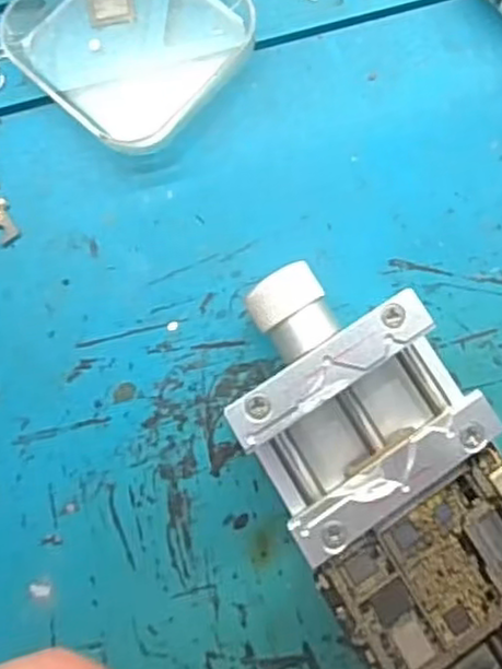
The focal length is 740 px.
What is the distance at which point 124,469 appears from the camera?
0.223 m

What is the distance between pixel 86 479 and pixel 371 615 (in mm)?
84

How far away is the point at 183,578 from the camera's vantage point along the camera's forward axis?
22.0 cm

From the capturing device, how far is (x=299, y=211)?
223 millimetres

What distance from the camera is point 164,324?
224 mm

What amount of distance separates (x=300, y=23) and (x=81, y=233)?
3.73 inches

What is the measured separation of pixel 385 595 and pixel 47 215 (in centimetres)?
13.9

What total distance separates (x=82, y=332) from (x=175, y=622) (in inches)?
3.17

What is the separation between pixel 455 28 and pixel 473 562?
0.514 feet

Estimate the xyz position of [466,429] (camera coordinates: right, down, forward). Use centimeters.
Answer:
(5.3, 2.2, 18.8)

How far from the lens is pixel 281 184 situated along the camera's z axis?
223mm

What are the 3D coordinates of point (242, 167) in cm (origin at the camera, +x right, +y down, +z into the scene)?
(-0.3, -5.2, 22.5)

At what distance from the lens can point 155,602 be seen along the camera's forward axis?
220 mm

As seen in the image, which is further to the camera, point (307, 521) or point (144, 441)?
point (144, 441)

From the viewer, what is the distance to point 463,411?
0.613ft

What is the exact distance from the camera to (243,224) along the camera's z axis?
224mm

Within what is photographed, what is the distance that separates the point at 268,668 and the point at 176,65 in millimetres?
170

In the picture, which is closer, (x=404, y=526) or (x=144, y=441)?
(x=404, y=526)

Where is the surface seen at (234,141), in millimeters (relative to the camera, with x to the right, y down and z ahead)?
(-5, -60, 225)

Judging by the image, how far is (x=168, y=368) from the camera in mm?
224
